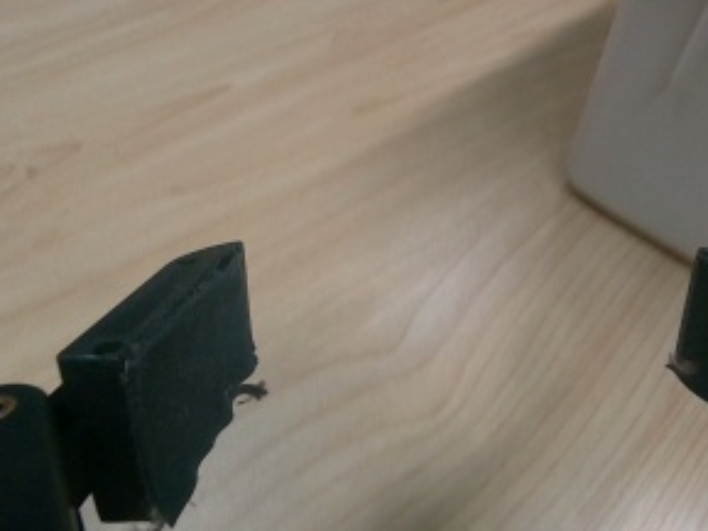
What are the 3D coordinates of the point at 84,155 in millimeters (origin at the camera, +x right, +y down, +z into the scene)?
(-112, -46, 234)

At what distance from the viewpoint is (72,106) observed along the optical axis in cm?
25.4

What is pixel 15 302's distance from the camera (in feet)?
0.62

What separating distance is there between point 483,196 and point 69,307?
157 millimetres

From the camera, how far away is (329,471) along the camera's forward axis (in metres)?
0.15

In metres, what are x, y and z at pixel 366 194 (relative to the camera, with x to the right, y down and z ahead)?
(0.006, -0.029, 0.218)

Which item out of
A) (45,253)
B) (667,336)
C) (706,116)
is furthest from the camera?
(45,253)

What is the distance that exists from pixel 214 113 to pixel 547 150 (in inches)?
6.07

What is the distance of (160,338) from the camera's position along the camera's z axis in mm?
72

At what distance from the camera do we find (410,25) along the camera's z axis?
0.986 feet

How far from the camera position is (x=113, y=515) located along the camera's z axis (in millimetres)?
72

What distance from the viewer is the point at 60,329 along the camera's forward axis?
0.600 ft

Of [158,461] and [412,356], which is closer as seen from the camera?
[158,461]

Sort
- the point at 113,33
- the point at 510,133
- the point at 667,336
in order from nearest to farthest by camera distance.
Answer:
the point at 667,336, the point at 510,133, the point at 113,33

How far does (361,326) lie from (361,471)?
4.8 cm

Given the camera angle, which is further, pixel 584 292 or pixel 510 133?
pixel 510 133

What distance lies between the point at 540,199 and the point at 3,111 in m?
0.24

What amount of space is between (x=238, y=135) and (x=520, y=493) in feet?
0.60

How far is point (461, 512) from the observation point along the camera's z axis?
144 mm

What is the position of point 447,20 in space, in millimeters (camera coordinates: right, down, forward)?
(55, -144, 305)

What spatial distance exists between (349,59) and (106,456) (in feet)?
0.82

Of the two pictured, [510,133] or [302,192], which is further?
[510,133]

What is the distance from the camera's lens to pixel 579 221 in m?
0.21
